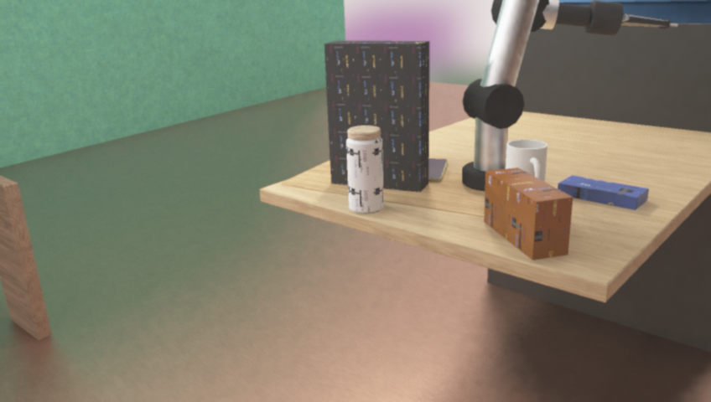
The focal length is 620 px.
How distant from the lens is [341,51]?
1186 millimetres

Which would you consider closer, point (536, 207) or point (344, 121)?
point (536, 207)

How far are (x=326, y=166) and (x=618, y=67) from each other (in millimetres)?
882

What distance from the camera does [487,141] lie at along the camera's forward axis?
47.09 inches

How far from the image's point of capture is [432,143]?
158.4cm

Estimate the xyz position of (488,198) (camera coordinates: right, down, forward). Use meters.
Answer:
(0.220, -0.005, 1.028)

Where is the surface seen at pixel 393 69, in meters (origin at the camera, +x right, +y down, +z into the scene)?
(0.071, -0.246, 1.157)

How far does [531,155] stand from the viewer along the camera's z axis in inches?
42.63

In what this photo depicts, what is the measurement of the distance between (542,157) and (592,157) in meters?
0.390

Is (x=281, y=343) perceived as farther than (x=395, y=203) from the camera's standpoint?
Yes

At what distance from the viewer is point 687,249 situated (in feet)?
5.611

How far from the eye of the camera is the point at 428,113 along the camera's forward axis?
3.966 ft

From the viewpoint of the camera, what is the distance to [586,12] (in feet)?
4.117

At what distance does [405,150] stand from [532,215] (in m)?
0.366

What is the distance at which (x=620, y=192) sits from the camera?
3.648 ft

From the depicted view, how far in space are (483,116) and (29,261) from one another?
1430mm

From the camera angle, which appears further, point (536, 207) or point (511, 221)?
point (511, 221)
